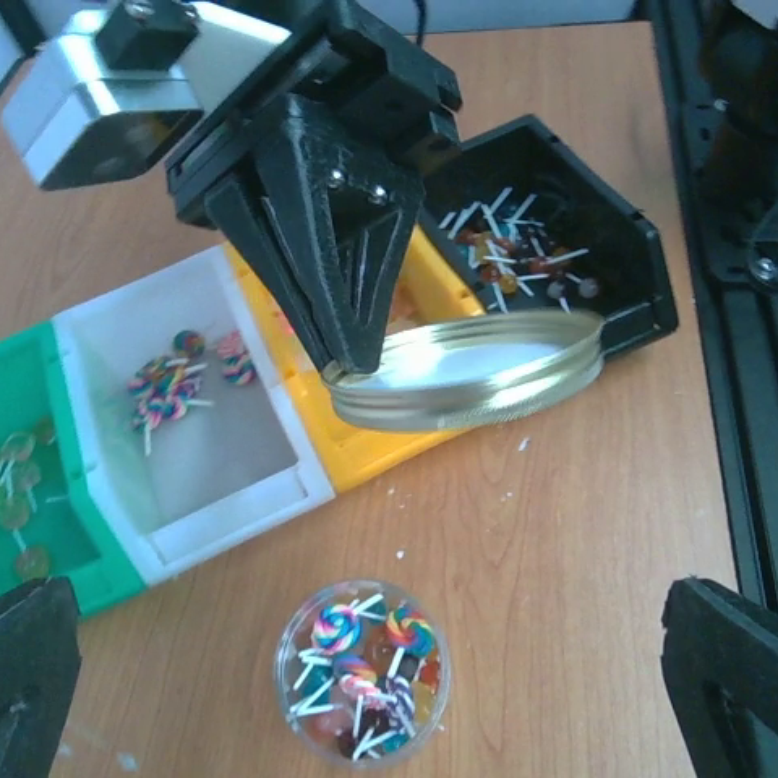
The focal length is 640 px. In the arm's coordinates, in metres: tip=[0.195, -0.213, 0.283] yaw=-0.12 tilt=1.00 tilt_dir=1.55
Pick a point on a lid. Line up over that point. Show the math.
Lid: pixel (435, 368)
Going straight down, the gripper lands at: (452, 735)
Offset right in the image ~ 0.010 m, after correcting for the viewing angle (in raw pixels, the point is left of the landing spot)
Offset up in the image ~ 0.093 m
Image right, in the arm's axes = (cos(yaw), sin(yaw)) = (cos(-0.12), sin(-0.12)) = (0.993, -0.120)
Image up, in the arm's axes = (-sin(yaw), cos(yaw)) = (0.120, 0.993)
Move = offset right * image right + offset up * image up = 0.010 * (0.993, -0.120) + 0.093 * (0.120, 0.993) = (0.021, 0.091) m
Target = tip + move = (0.195, -0.213) + (0.021, 0.091) = (0.216, -0.122) m
Distance to move = sqrt(0.021**2 + 0.091**2) = 0.093 m
Lined up before the move (within 0.02 m)? 0.093 >= 0.02, so no
